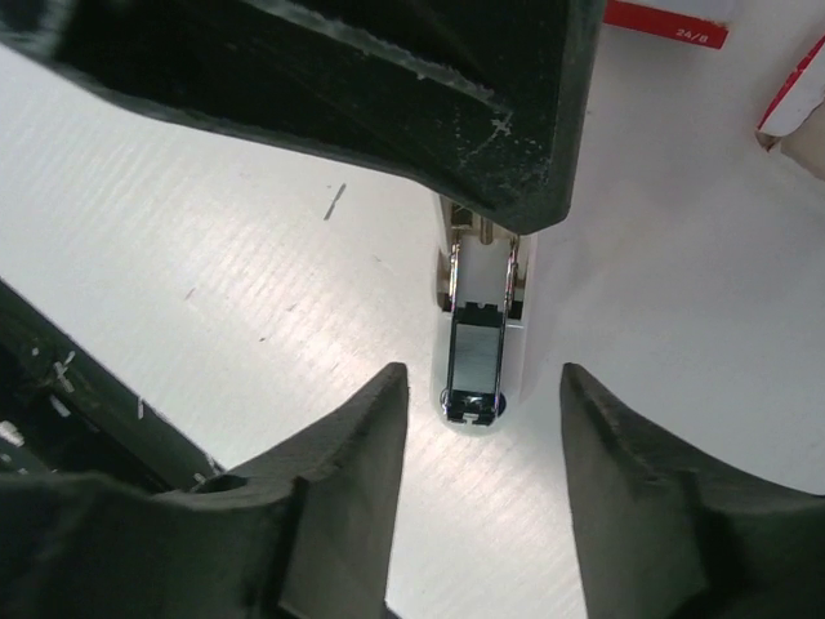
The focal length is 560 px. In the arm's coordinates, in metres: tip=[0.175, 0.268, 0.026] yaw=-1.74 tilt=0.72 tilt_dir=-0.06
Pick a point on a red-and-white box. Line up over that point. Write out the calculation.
Red-and-white box: pixel (704, 25)
Where the gripper would land: (485, 368)
Offset right in the image ~ 0.056 m
Offset up in the image ~ 0.090 m
Image right, in the arm's axes = (cos(yaw), sin(yaw)) = (cos(-1.74), sin(-1.74)) = (-0.168, -0.986)
Image up, in the arm's axes = (-sin(yaw), cos(yaw)) = (0.986, -0.168)
Move = offset right * image right + offset up * image up = 0.056 * (-0.168, -0.986) + 0.090 * (0.986, -0.168) = (0.079, -0.070) m
Goal = tip + move = (0.175, 0.268) + (0.079, -0.070) = (0.254, 0.198) m
Distance to move = sqrt(0.079**2 + (-0.070)**2) = 0.106 m
Lined up to begin with (within 0.02 m)? 0.106 >= 0.02, so no
